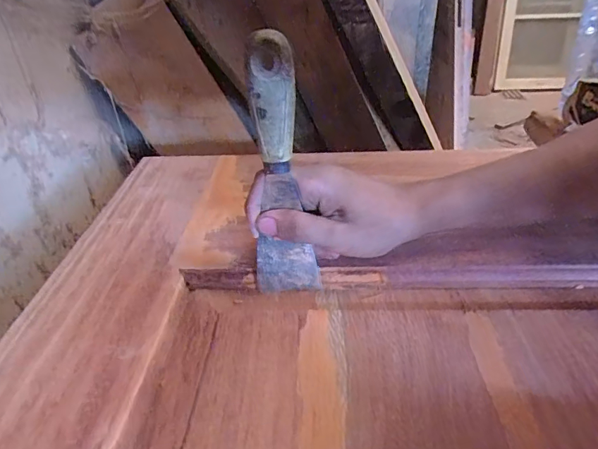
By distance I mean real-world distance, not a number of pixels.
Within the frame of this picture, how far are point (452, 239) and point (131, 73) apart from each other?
2.016 feet

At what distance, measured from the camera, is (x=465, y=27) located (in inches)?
62.55

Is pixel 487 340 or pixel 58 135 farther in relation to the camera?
pixel 58 135

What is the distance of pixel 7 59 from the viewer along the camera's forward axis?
55.4 cm

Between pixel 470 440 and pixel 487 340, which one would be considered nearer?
pixel 470 440

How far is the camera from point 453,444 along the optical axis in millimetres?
221

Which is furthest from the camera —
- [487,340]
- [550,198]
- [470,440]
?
[550,198]

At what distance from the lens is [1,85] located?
21.37 inches

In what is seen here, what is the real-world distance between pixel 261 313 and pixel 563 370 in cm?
19.4

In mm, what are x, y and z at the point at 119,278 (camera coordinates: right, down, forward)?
(-139, 42, 329)

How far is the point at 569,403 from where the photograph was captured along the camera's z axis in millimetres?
237

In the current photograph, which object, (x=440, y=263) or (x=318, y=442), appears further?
(x=440, y=263)

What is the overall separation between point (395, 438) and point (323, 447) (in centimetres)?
3.9

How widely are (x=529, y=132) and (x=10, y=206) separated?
3.091 feet

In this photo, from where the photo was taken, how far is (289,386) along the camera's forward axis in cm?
25.4

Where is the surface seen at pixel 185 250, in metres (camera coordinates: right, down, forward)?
(-0.095, 0.022, 0.357)

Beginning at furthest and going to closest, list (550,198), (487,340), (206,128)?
1. (206,128)
2. (550,198)
3. (487,340)

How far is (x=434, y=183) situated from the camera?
1.043 ft

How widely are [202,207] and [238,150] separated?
17.63 inches

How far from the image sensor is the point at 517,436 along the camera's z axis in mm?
223

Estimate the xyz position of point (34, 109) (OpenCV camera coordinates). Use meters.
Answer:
(-0.374, -0.162, 0.601)

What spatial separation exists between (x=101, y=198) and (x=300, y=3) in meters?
0.470

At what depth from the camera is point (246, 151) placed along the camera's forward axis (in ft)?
2.798
